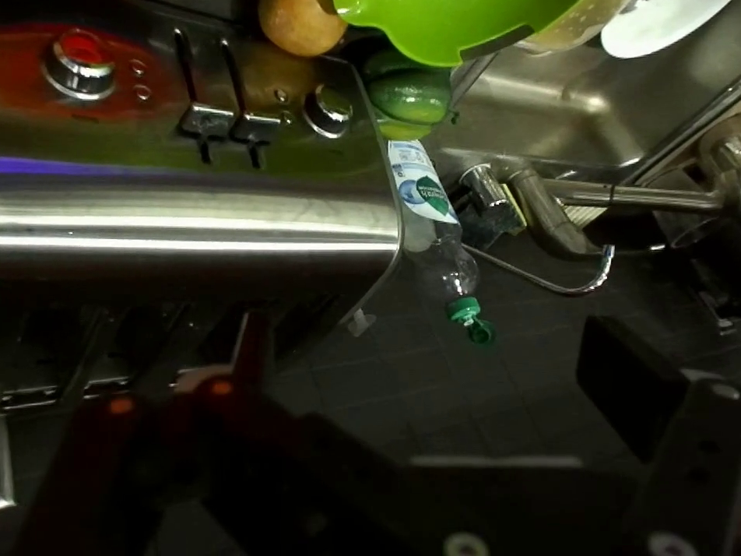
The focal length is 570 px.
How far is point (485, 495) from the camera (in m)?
0.088
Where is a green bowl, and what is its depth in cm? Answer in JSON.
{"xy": [445, 29], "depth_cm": 41.8}
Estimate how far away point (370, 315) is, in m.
0.643
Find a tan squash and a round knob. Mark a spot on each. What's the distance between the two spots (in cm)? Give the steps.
Tan squash: at (303, 25), depth ≈ 37.7 cm
Round knob: at (79, 66), depth ≈ 29.7 cm
Offset across the image ≈ 12.7 cm
Depth offset = 37.7 - 29.7 = 8.0 cm
Total distance = √(offset across the image² + depth offset²) = √(12.7² + 8.0²) = 15.0 cm
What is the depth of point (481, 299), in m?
0.787
